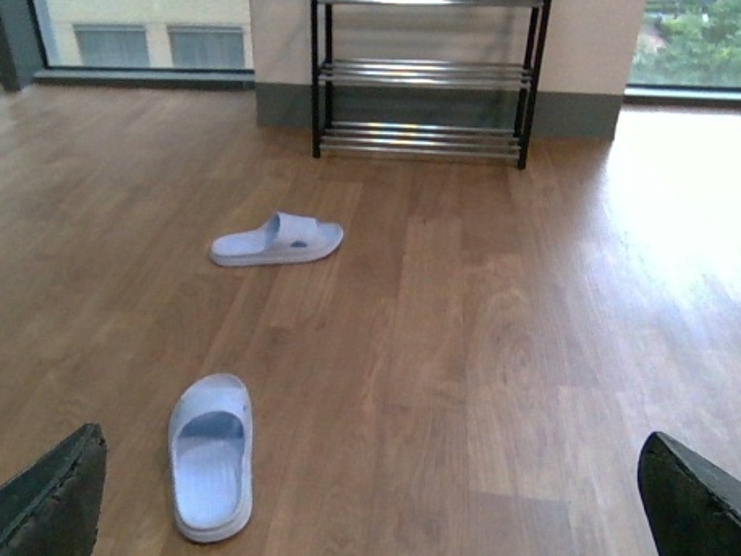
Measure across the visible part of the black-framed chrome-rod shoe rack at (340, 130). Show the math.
Actual size ≈ 57.2 cm
Edges: (313, 38), (544, 38)
Size in the image = 544 − 313 = 231 px
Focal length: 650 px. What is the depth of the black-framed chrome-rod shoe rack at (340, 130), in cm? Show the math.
Depth = focal length × actual size / size in the image = 650 × 57.2 / 231 = 161.0 cm
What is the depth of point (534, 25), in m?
1.528
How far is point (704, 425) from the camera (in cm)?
80.1
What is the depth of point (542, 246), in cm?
121.9
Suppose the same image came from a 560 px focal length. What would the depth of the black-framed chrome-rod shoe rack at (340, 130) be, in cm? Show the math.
Depth = focal length × actual size / size in the image = 560 × 57.2 / 231 = 138.7 cm
